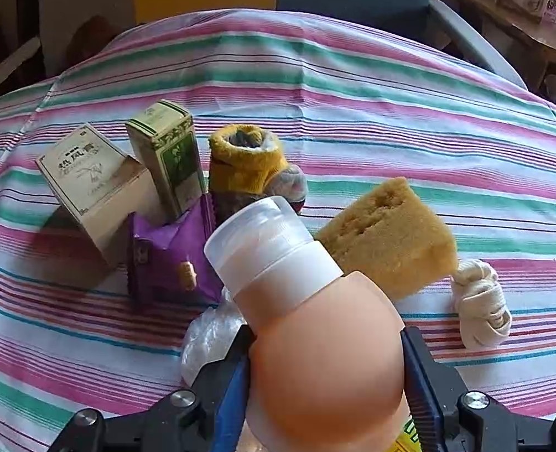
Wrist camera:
(1) Find the depth of the spot at pixel <173, 192>.
A: 0.21 metres
B: 0.11 metres
C: 0.40 metres
D: 0.75 metres
Solution: A
(2) farther from camera: the spot at pixel <146, 340> or the spot at pixel <437, 132>?
A: the spot at pixel <437, 132>
B: the spot at pixel <146, 340>
Solution: A
(3) Find which of the spot at pixel <332, 237> and the spot at pixel <518, 136> lies farther from the camera.
A: the spot at pixel <518, 136>
B: the spot at pixel <332, 237>
Solution: A
